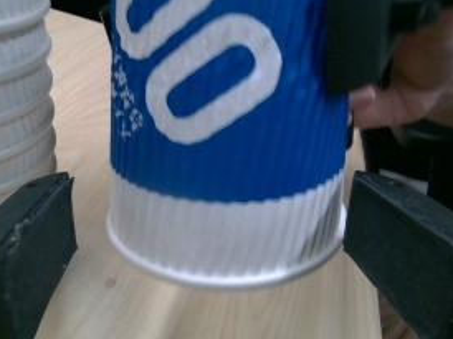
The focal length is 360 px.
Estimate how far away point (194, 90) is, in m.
0.078
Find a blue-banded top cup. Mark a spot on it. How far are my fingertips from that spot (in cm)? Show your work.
Where the fingertips would meet: at (206, 192), depth ≈ 11.4 cm
Blue-banded top cup: at (227, 159), depth ≈ 8.2 cm
Forward = object depth - fingertip depth = 8.2 - 11.4 = -3.2 cm
Right of the fingertips ≈ 0.2 cm
Down from the fingertips ≈ -1.0 cm
Total distance = √(forward² + right² + down²) = √((-3.2)² + 0.2² + (-1.0)²) = 3.4 cm
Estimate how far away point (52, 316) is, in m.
0.180
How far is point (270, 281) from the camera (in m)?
0.094
